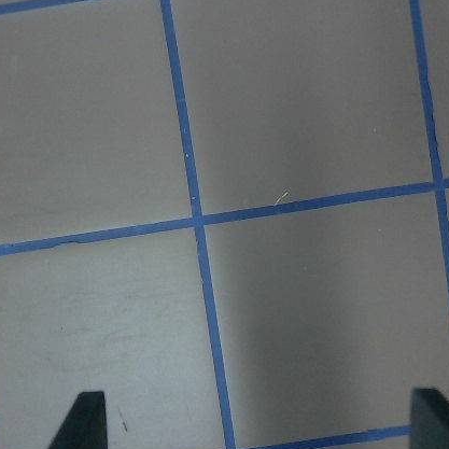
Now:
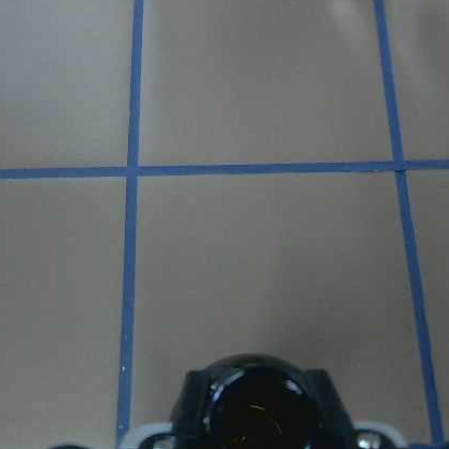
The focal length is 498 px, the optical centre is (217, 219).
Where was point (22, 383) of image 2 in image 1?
[110, 176]
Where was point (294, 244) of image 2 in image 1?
[315, 34]
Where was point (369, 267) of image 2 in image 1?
[381, 46]
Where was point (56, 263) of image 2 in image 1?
[114, 77]
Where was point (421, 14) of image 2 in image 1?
out of view
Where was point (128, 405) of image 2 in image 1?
[196, 181]
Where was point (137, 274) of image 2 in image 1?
[184, 77]
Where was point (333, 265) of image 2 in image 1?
[350, 48]
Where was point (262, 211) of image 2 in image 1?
[284, 7]
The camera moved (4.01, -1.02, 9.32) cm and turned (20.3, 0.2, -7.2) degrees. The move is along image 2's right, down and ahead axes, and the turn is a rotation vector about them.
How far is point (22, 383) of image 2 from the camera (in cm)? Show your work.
Same point in image 1: (110, 176)
Lens distortion: small
Corrected for the turn = (110, 176) rotated by (-20.3, -0.2, 7.2) degrees = (100, 341)
Disparity in x = 100 − 22 = 78 px
Pixels from centre = 100 − 217 = -117 px
Depth = (focal length × move right − pixels from centre × move ahead) ÷ disparity = (498 × 4.01 − (-117) × 9.32) ÷ 78 = (1996.98 − (-1090.44)) ÷ 78 = 3087.42 ÷ 78 = 39.6 cm
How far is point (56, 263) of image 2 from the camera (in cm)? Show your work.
Same point in image 1: (114, 77)
Lens distortion: small
Corrected for the turn = (114, 77) rotated by (-20.3, -0.2, 7.2) degrees = (123, 245)
Disparity in x = 123 − 56 = 67 px
Pixels from centre = 123 − 217 = -94 px
Depth = (focal length × move right − pixels from centre × move ahead) ÷ disparity = (498 × 4.01 − (-94) × 9.32) ÷ 67 = (1996.98 − (-876.08)) ÷ 67 = 2873.06 ÷ 67 = 42.9 cm
